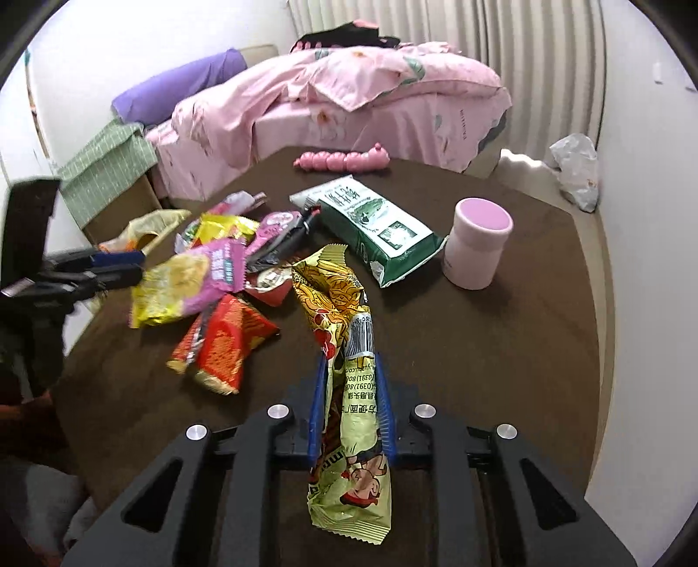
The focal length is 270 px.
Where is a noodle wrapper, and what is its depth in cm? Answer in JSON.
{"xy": [349, 419], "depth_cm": 9.7}
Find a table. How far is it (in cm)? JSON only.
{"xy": [502, 349], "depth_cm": 18.5}
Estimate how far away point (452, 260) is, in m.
0.219
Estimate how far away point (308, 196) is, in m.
0.278
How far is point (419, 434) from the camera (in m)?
0.072
